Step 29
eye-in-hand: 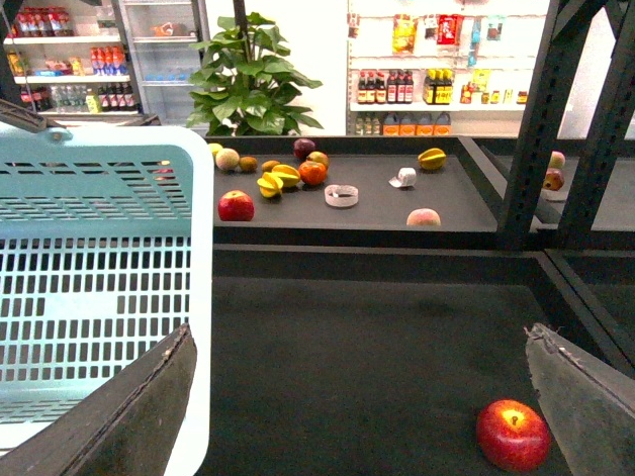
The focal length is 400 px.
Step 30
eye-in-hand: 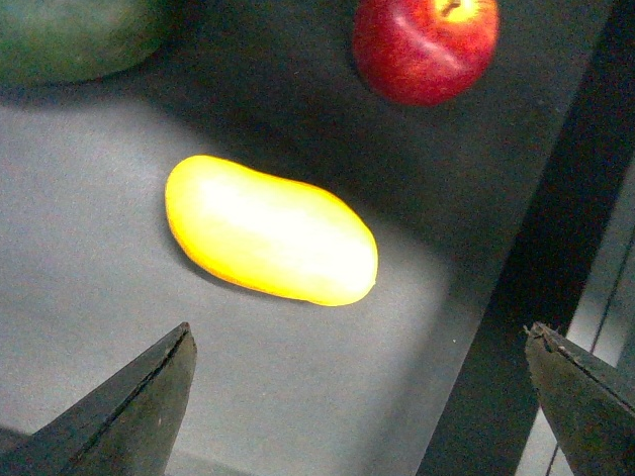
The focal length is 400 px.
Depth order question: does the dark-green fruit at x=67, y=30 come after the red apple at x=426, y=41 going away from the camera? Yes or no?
No
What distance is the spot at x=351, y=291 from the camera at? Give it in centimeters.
20.9 cm
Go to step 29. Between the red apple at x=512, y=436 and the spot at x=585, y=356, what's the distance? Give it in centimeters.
48.9 cm
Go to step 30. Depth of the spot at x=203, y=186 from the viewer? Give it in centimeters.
19.1 cm
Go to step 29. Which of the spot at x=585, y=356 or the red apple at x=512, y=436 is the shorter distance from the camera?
The spot at x=585, y=356
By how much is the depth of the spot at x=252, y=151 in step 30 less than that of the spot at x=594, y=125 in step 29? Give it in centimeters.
50.6 cm
